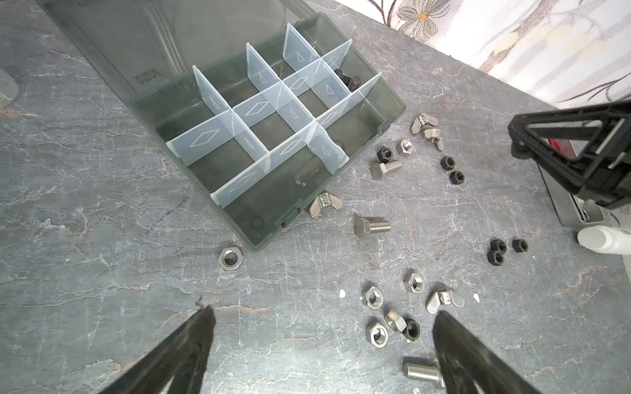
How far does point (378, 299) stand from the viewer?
28.4 centimetres

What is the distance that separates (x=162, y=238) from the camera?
23.9 centimetres

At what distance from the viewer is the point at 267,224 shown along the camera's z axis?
10.79 inches

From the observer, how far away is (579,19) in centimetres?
44.8

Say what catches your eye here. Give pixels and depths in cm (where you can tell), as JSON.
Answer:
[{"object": "organizer box", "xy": [266, 190], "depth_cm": 28.6}, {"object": "black nut", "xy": [387, 153], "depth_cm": 35.7}, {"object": "lone silver nut", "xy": [231, 258], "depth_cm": 25.2}, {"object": "white bottle", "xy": [597, 242]}]

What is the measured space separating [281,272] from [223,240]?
76 millimetres

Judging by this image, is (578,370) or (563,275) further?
(563,275)

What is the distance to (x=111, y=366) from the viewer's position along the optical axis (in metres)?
0.200

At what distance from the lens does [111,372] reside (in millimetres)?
199

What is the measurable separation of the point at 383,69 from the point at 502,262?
0.376m

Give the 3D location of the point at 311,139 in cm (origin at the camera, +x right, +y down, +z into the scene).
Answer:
(-1.5, -7.1, 30.1)

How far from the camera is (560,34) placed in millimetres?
474

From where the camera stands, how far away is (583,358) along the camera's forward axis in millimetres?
365

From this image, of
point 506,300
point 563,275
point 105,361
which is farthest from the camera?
point 563,275

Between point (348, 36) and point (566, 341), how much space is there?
24.59 inches

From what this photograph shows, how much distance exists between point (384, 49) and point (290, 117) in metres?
0.273

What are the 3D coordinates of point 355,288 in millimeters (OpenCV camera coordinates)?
(43, 114, 286)

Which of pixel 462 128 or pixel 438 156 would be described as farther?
pixel 462 128
